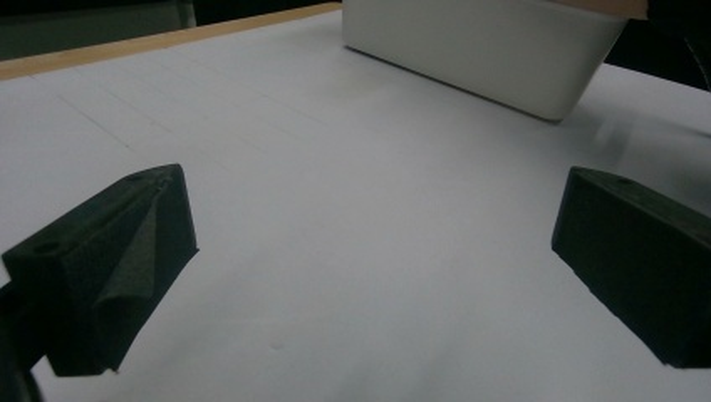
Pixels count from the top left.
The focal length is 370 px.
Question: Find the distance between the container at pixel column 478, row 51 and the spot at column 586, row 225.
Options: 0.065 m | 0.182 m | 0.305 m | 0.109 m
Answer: 0.305 m

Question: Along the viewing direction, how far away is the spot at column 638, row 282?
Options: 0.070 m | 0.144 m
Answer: 0.070 m

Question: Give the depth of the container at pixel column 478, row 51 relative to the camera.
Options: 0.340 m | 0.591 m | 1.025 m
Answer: 0.340 m

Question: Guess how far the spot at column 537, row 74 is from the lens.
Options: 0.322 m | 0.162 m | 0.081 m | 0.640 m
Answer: 0.322 m

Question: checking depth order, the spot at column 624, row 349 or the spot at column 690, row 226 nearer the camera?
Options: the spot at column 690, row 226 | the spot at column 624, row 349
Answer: the spot at column 690, row 226

